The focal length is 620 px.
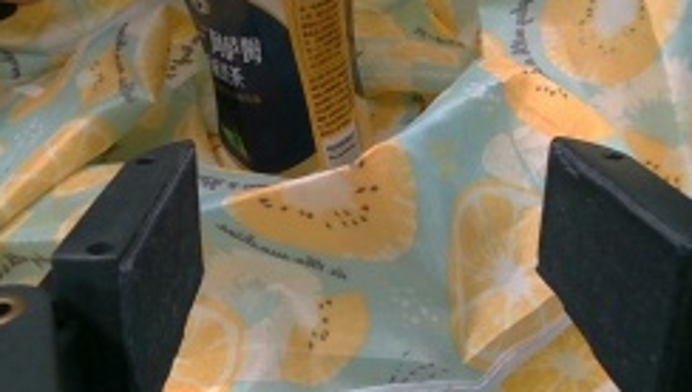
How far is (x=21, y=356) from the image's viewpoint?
0.196 ft

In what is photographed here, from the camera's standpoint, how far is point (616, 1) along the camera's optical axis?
0.187 m

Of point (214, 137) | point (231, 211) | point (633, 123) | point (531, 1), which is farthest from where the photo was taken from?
point (214, 137)

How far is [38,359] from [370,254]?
97mm

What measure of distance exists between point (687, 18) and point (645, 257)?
140 millimetres

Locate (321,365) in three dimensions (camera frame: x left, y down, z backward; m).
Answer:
(0.006, 0.042, -0.161)

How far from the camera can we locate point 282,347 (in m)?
0.162

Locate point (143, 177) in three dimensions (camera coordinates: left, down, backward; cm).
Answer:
(3.0, -0.3, -9.0)

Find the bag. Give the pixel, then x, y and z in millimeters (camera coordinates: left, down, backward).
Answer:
(571, 12), at (-72, -59, -197)

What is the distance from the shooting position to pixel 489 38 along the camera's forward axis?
21.0cm

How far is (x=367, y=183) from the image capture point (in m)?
0.143

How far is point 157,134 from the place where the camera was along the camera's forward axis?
246 mm

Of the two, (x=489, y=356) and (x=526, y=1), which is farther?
(x=526, y=1)

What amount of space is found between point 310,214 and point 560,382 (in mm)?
92

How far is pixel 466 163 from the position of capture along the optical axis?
0.506 ft

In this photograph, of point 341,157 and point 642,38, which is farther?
point 341,157

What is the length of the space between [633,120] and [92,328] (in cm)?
15.9

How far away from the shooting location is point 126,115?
0.739 feet
